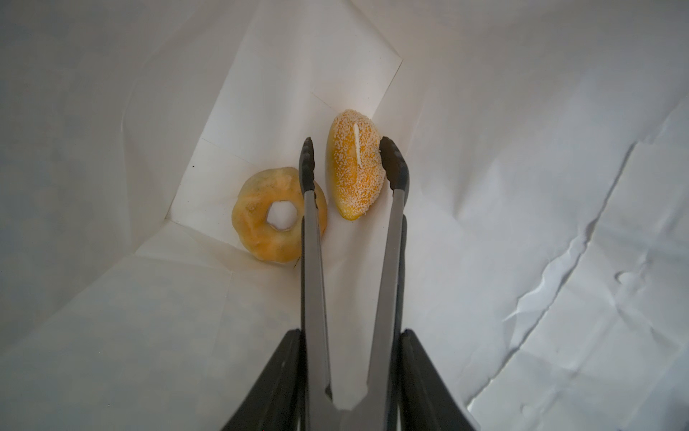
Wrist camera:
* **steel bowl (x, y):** Not in the image.
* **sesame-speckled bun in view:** Yes.
